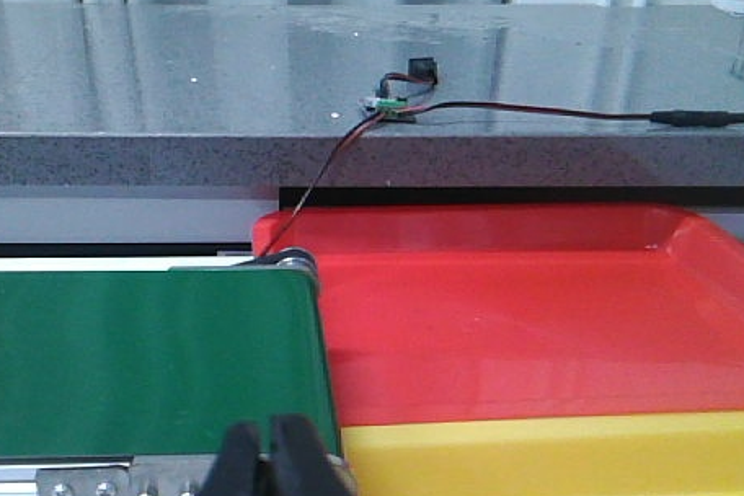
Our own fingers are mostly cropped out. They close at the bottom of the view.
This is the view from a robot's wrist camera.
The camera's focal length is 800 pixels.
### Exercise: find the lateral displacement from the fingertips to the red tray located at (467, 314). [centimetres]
right: 12.8 cm

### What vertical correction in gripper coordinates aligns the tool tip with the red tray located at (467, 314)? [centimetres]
down: 14.2 cm

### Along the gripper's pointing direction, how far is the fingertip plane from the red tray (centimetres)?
approx. 37.9 cm

